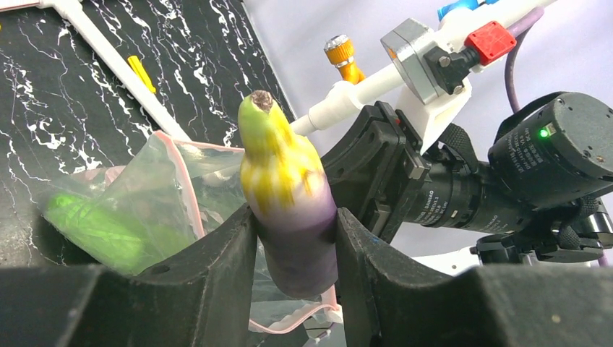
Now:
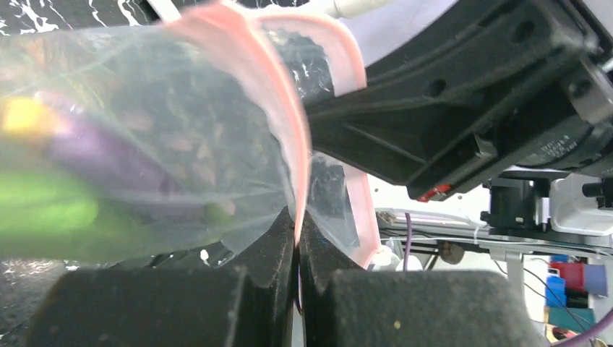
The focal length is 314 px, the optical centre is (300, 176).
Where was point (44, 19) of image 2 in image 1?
[92, 158]
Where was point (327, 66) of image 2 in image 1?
hidden
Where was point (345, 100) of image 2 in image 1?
hidden
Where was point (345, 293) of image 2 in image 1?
on the gripper
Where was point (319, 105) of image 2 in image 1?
hidden
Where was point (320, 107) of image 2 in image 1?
hidden
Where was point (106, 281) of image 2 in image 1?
on the gripper
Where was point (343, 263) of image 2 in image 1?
on the gripper
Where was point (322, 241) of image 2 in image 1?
on the gripper
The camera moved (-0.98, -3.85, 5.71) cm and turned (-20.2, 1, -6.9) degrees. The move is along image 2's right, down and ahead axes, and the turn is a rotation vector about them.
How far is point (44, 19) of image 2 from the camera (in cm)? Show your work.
Same point in image 1: (92, 158)
Lens distortion: small
Without the rotation = (92, 158) rotated by (20.2, -1, 6.9) degrees = (73, 9)
Disparity in x = 73 - 44 = 29 px
Pixels from centre = 73 - 300 = -227 px
Depth = (focal length * move right - pixels from centre * move ahead) / disparity = (314 * (-0.98) - (-227) * 5.71) / 29 = (-307.72 - (-1296.17)) / 29 = 988.45 / 29 = 34.1 cm
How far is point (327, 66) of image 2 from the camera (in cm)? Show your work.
Same point in image 1: hidden, so can't triangulate
Depth by eye: about 14.2 cm
